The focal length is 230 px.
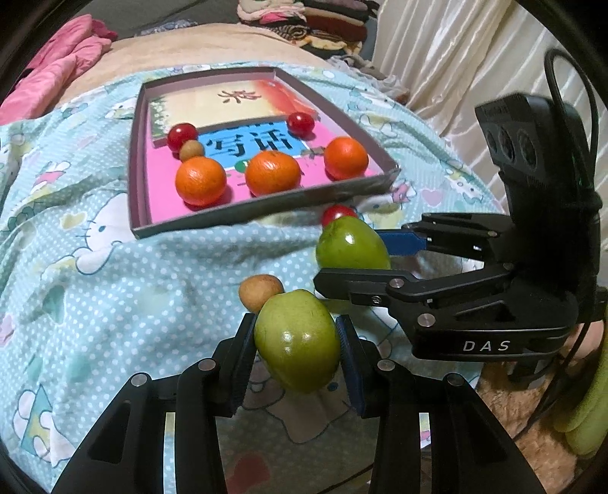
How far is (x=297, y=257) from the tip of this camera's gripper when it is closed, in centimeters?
5.1

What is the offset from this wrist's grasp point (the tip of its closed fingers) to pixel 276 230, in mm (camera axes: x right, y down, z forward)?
(-14, -54, 22)

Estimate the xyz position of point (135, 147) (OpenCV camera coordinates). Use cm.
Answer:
(-15.1, -10.4, 15.9)

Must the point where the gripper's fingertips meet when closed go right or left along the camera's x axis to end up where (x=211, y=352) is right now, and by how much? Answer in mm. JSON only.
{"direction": "left", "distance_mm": 50}

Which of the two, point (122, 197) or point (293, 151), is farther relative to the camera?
point (293, 151)

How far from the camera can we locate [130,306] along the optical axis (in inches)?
4.28

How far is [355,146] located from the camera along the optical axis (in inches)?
7.29

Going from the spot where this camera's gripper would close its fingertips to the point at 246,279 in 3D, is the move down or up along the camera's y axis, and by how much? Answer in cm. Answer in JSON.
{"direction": "up", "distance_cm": 2.2}

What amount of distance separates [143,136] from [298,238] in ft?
0.667

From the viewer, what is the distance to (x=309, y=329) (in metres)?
0.096

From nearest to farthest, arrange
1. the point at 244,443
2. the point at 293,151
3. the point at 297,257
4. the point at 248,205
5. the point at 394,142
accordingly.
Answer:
the point at 244,443 → the point at 248,205 → the point at 297,257 → the point at 293,151 → the point at 394,142

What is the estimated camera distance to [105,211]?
14.3 cm

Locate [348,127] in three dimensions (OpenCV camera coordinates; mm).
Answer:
(57, -154, 237)

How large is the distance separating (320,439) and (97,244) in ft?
0.675

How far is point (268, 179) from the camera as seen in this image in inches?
6.16

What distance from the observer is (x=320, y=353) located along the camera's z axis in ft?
0.303

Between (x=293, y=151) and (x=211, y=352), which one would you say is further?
(x=293, y=151)

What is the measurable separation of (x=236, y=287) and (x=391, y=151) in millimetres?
275

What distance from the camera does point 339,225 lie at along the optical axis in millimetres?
134

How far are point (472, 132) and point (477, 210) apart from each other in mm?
1234

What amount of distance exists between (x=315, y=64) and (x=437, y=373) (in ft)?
2.403

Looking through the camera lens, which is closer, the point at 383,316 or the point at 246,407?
the point at 246,407

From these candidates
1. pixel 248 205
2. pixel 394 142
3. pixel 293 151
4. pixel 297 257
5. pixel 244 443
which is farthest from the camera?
pixel 394 142

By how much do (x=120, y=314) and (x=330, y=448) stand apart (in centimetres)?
14.9

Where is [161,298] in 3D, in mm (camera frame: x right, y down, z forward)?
(-79, 22, 117)

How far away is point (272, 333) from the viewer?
0.314ft

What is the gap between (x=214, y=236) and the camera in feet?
0.438
